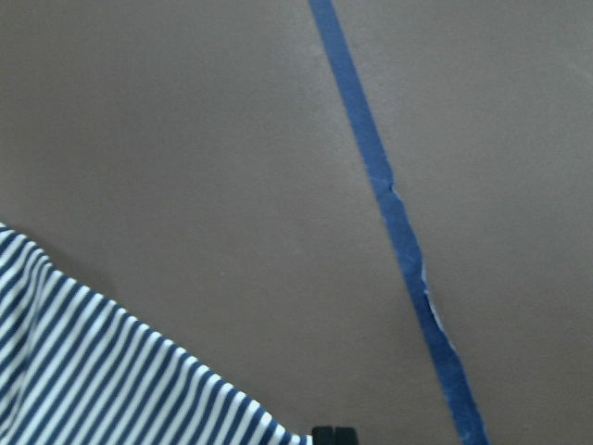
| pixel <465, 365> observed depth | 17.3 cm |
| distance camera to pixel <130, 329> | 19.2 cm |
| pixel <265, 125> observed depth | 21.1 cm |
